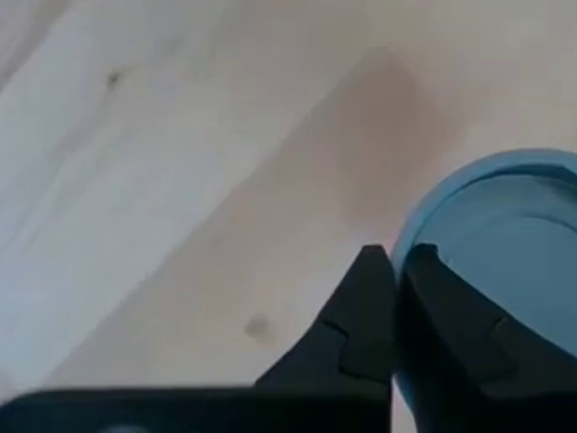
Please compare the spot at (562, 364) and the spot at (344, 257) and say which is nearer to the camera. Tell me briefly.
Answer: The spot at (562, 364) sits closer.
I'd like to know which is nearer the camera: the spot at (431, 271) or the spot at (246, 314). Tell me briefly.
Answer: The closer one is the spot at (431, 271).
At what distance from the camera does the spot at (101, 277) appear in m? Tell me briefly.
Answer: Roughly 0.243 m.
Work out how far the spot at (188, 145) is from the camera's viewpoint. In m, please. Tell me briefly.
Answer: Roughly 0.220 m from the viewpoint.
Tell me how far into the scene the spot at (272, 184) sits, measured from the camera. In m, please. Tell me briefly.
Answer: Maybe 0.223 m.
